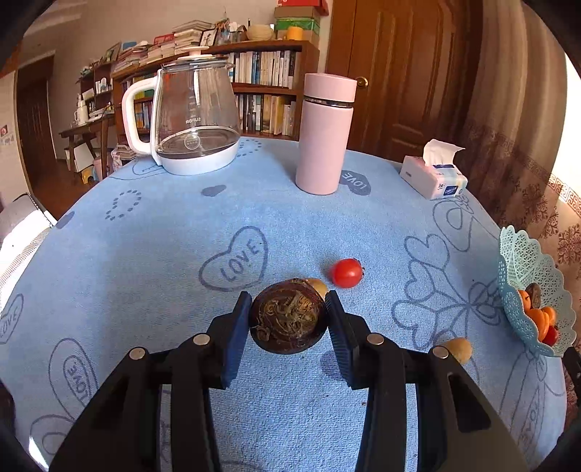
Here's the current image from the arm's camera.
**Locate the tissue pack in 3D relative to the camera. Output x, y, z in centimeters, where the axes are x right, y down, z forward.**
(24.7, -11.2, 31.2)

**What are the camera-frame x, y, z coordinates of the pink flask, in centimeters? The axes are x right, y down, z forward.**
(4.7, -16.2, 21.1)

